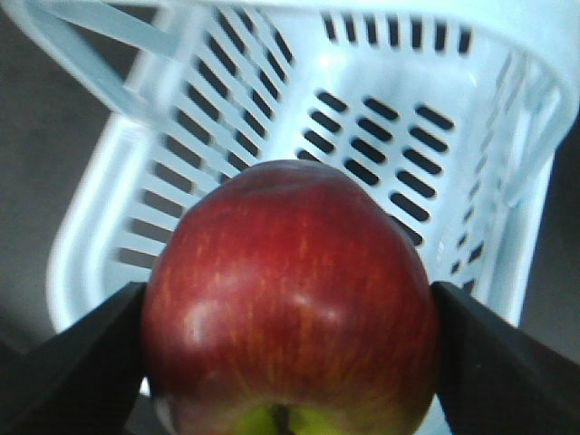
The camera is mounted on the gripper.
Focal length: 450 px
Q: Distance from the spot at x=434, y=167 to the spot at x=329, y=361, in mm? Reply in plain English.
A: Approximately 274 millimetres.
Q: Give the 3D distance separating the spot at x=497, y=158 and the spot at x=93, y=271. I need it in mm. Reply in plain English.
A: About 212 millimetres apart.
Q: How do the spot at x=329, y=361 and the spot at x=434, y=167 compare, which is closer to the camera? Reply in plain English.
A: The spot at x=329, y=361 sits closer.
